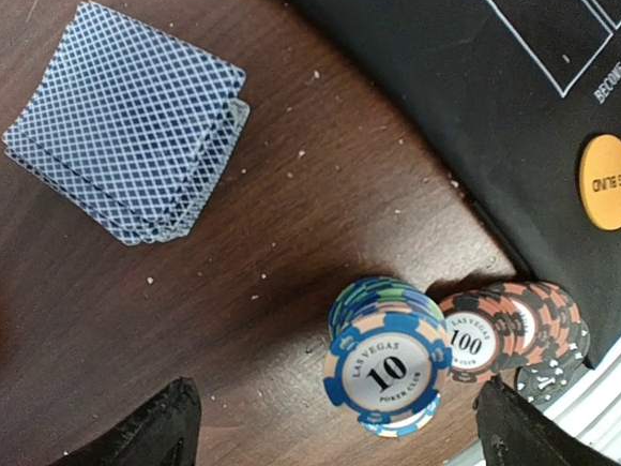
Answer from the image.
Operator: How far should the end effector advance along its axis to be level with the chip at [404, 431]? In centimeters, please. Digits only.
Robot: 3.2
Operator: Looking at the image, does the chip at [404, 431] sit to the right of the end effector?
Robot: Yes
